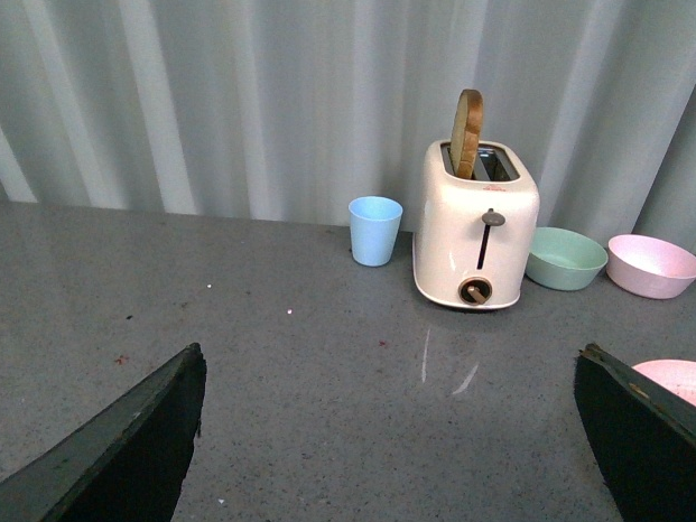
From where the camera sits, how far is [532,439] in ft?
1.349

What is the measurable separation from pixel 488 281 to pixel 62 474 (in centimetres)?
51.6

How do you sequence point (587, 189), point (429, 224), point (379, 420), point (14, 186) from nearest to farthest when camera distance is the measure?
point (379, 420) < point (429, 224) < point (587, 189) < point (14, 186)

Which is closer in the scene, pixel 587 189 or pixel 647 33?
pixel 647 33

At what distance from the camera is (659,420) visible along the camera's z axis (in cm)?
7.5

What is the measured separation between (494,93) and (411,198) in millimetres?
205

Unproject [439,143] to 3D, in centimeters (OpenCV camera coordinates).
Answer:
(13.2, -16.7, 64.2)

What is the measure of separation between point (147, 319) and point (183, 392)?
506 millimetres

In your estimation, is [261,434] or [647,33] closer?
[261,434]

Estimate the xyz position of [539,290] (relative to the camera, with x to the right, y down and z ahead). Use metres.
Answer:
(0.270, 0.042, 0.627)

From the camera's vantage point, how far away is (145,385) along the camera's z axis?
0.267 feet

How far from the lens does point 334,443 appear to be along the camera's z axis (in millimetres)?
401

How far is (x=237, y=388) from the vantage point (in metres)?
0.453

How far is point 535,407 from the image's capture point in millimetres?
446

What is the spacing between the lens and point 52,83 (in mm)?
677

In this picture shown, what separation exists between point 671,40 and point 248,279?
0.629m

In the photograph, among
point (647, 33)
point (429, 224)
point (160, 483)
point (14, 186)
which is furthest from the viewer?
point (14, 186)

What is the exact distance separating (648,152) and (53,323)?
82.7cm

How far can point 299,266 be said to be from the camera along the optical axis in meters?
0.661

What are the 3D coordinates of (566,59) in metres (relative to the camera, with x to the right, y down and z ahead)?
(0.298, -0.274, 0.607)

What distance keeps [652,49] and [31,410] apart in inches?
32.77

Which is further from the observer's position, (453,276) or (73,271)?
(73,271)

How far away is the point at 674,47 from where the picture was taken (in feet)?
1.847
